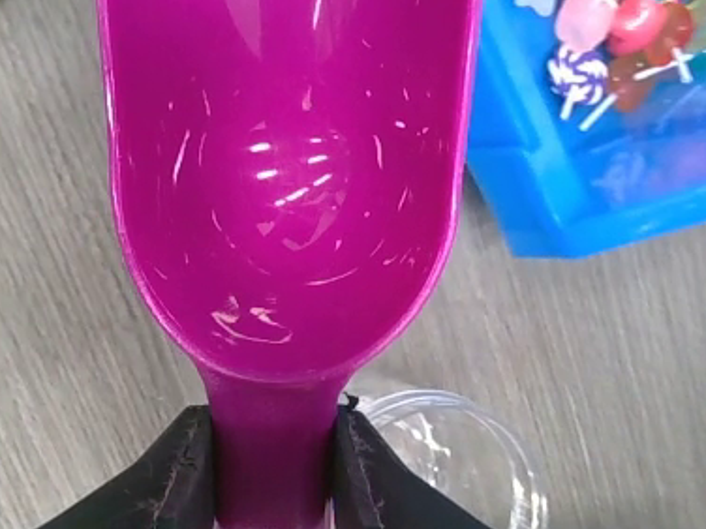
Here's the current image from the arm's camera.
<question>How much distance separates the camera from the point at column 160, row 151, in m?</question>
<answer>About 0.127 m.</answer>
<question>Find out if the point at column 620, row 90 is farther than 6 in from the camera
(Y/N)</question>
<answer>Y.</answer>
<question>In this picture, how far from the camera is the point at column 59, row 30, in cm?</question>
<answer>About 22.5 cm.</answer>
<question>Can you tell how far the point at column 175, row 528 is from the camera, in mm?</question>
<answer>About 81 mm.</answer>
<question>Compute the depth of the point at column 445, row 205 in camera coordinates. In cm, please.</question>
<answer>About 12.2 cm.</answer>
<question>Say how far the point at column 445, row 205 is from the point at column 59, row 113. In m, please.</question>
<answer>About 0.152 m.</answer>
